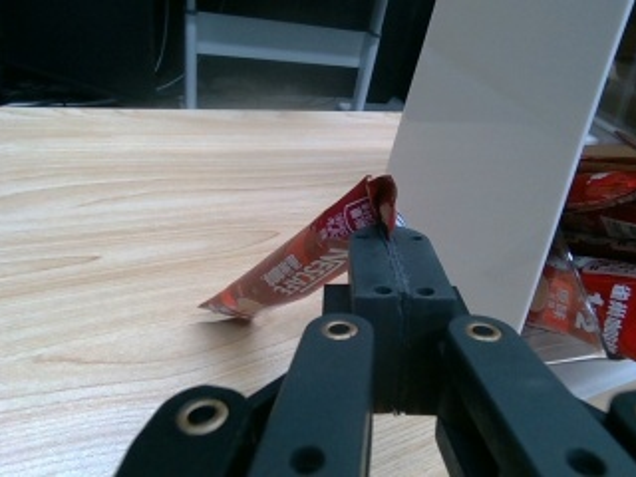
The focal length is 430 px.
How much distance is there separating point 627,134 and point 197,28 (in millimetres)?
1652

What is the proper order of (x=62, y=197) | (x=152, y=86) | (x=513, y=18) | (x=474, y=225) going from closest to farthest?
(x=513, y=18)
(x=474, y=225)
(x=62, y=197)
(x=152, y=86)

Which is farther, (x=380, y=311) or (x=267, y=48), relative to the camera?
(x=267, y=48)

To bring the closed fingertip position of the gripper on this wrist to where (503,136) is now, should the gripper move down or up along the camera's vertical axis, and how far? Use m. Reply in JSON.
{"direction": "up", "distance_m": 0.045}

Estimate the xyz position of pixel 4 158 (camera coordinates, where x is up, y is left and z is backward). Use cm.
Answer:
(5.0, 19.5, -27.9)

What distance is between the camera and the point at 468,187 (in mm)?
174

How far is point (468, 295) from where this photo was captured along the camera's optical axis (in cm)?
18.0

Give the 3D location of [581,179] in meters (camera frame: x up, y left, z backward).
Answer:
(0.019, -0.086, -0.135)

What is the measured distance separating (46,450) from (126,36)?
4.794ft

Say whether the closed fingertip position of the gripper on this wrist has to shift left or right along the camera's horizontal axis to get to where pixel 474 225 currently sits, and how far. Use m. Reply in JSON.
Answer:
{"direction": "right", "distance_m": 0.048}

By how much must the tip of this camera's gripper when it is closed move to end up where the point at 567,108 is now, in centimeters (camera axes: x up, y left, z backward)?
(4.8, -6.1, -1.6)

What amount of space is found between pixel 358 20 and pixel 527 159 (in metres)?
1.852

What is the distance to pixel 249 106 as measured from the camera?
1.856m

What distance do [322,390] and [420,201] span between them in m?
0.160

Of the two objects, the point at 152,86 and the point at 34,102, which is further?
the point at 34,102

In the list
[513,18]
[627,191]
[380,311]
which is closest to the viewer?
[380,311]

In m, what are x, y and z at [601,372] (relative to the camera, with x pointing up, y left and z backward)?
(-0.072, -0.152, -0.222)

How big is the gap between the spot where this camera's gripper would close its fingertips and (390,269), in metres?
0.021

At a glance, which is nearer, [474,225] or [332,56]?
[474,225]

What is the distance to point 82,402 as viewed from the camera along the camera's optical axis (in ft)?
0.558

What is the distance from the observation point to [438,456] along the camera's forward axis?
0.575 feet

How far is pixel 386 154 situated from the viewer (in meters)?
0.381

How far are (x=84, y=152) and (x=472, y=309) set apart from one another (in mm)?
268

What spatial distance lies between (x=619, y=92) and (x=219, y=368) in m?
0.180

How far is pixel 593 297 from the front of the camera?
0.136 metres

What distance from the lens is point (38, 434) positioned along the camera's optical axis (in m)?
0.159

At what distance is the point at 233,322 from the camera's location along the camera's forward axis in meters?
0.211
